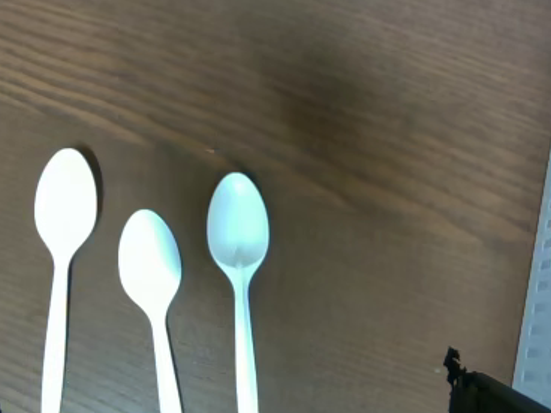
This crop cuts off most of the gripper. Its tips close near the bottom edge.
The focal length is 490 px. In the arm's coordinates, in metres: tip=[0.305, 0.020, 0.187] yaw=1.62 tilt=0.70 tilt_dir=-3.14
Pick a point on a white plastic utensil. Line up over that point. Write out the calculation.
White plastic utensil: at (66, 198)
Spot straight below the gripper: (201, 364)
Error right in the image ≈ -0.084 m
Error up in the image ≈ 0.097 m
Image right, in the arm's axes = (cos(yaw), sin(yaw)) = (cos(1.62), sin(1.62)) = (-0.049, 0.999)
Image up, in the arm's axes = (-sin(yaw), cos(yaw)) = (-0.999, -0.049)
Move = error right · image right + error up · image up = -0.084 · (-0.049, 0.999) + 0.097 · (-0.999, -0.049) = (-0.093, -0.089) m
Target = tip + move = (0.305, 0.020) + (-0.093, -0.089) = (0.212, -0.069) m
Distance to move = √((-0.093)² + (-0.089)²) = 0.129 m
Lined up before moving (within 0.02 m)? 0.129 ≥ 0.02, so no
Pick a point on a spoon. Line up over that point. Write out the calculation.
Spoon: at (238, 234)
Spot straight below the gripper: (201, 364)
Error right in the image ≈ 0.021 m
Error up in the image ≈ 0.076 m
Image right, in the arm's axes = (cos(yaw), sin(yaw)) = (cos(1.62), sin(1.62)) = (-0.049, 0.999)
Image up, in the arm's axes = (-sin(yaw), cos(yaw)) = (-0.999, -0.049)
Move = error right · image right + error up · image up = 0.021 · (-0.049, 0.999) + 0.076 · (-0.999, -0.049) = (-0.077, 0.017) m
Target = tip + move = (0.305, 0.020) + (-0.077, 0.017) = (0.228, 0.037) m
Distance to move = √((-0.077)² + 0.017²) = 0.079 m
Lined up before moving (within 0.02 m)? 0.079 ≥ 0.02, so no
